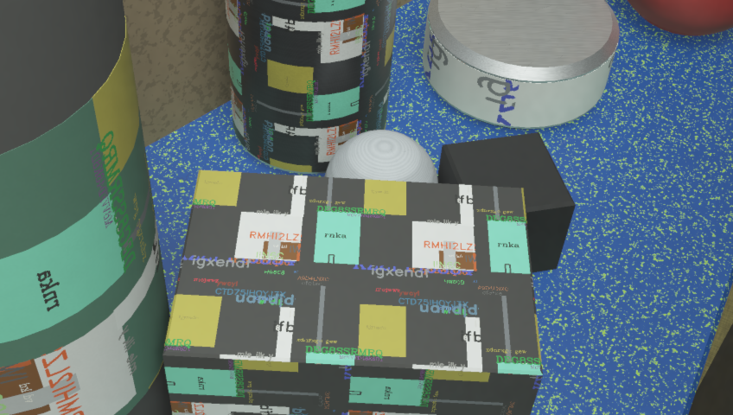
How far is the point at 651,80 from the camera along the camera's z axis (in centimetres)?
47.6

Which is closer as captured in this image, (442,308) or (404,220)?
(442,308)

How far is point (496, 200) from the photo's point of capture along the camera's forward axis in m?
0.334

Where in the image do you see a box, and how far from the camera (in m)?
(353, 299), 0.303 m

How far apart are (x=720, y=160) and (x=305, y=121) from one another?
183 millimetres

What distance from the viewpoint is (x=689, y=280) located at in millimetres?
395

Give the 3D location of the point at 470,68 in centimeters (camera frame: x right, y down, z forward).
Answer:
(4.4, -5.8, 42.9)

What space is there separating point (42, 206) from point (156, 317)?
3.15 inches

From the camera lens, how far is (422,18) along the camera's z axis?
49.9 cm

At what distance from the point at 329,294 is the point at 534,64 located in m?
0.168

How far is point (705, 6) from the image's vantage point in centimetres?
46.2

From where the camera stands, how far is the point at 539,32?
0.439 meters

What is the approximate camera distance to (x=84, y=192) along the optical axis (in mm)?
231

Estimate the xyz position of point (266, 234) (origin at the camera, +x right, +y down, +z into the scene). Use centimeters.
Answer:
(-3.1, 0.9, 31.9)

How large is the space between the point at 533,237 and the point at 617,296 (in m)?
0.043

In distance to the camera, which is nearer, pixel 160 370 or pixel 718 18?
pixel 160 370

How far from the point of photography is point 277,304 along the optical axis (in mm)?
301

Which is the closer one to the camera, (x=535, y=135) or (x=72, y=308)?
(x=72, y=308)
